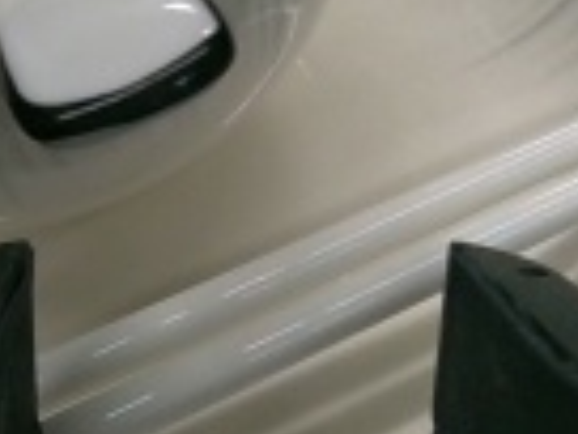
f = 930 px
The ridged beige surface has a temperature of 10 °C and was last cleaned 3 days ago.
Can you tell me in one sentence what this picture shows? A blurry close-up shows a glossy white object with a dark edge on a beige-grey surface with shiny ridges, with dark gripper fingers at the lower left and right.
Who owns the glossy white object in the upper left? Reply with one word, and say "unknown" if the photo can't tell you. Unknown
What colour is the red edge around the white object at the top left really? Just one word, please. Black
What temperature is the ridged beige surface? The ridged beige surface is at 10 °C.
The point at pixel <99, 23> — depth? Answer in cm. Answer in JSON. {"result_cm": 7.3}
